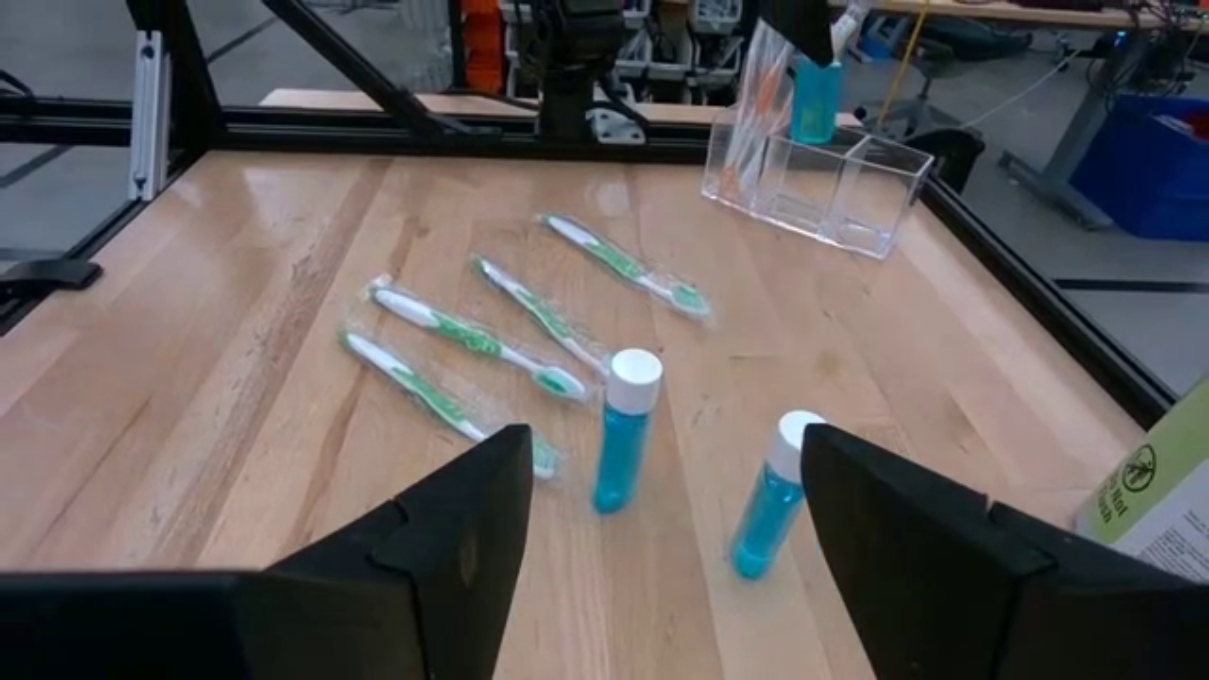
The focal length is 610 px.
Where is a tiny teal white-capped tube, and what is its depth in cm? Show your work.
Position in the image: (635, 369)
Edges: (603, 428), (647, 435)
Apparent span = sqrt((647 - 603)^2 + (435 - 428)^2) = 45 px
True span ≈ 2.1 cm
Depth = focal length * true span / apparent span = 610 * 2.1 / 45 = 28.5 cm
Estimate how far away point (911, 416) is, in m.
0.377
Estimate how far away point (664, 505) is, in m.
0.315
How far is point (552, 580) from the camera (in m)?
0.279
